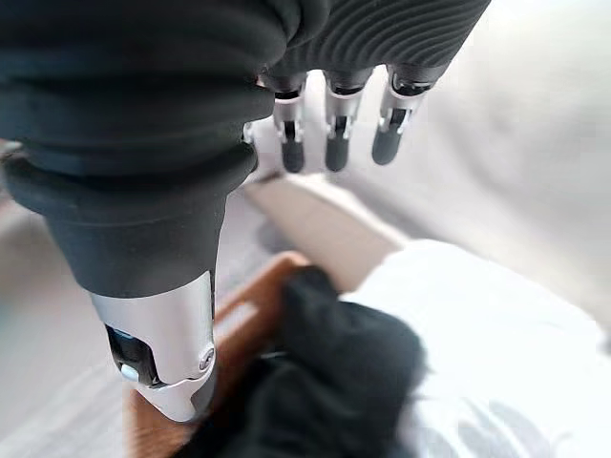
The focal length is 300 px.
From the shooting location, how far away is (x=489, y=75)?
23.2 cm

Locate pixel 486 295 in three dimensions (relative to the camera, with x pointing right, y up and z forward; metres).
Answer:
(0.171, -0.045, 0.267)

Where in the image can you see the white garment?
[496, 354]

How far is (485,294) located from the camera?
268mm

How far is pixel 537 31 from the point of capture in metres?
0.212

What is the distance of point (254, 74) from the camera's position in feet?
0.197

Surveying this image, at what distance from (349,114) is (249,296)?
331mm

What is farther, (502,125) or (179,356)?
(502,125)

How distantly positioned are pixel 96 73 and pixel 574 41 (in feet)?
0.927

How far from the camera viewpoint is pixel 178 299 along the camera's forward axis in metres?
0.070

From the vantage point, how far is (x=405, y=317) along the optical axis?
0.281 metres

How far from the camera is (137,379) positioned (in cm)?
8.0

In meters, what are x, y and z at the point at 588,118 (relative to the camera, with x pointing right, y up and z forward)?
(0.182, 0.077, 0.183)

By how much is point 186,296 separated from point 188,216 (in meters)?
0.021

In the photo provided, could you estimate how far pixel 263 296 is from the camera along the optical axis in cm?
44.2

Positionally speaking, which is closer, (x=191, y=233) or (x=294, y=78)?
(x=191, y=233)

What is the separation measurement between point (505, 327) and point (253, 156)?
26.5cm

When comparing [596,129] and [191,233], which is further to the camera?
[596,129]
